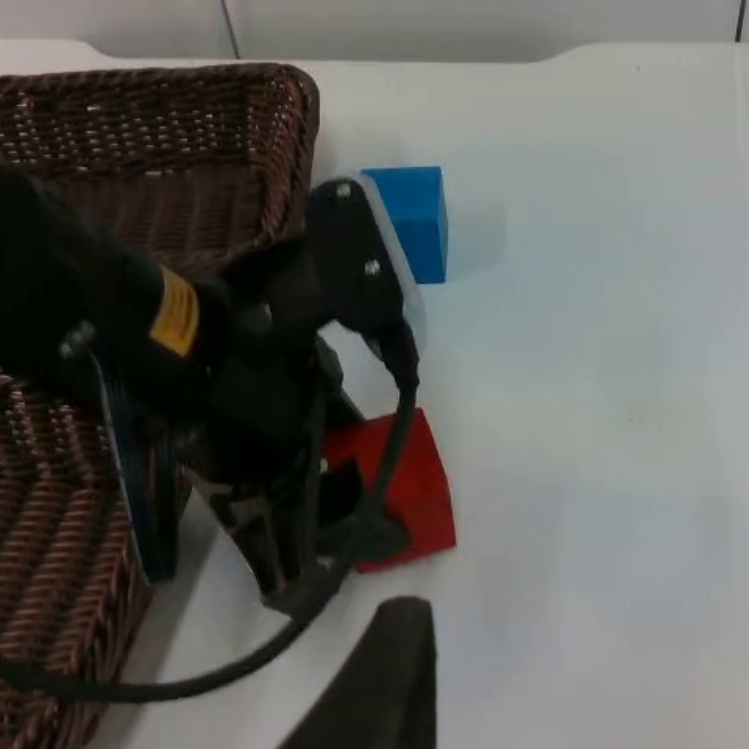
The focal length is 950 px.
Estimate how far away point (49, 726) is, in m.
0.342
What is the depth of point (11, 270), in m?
0.253
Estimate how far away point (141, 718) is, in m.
0.406
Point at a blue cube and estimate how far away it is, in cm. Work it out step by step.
Position in the image: (412, 195)
Edge pixels: (401, 167), (416, 282)
Apparent span = sqrt((416 - 401)^2 + (282 - 167)^2) = 116 px
True span: about 6.7 cm
Depth = focal length * true span / apparent span = 950 * 6.7 / 116 = 54.9 cm
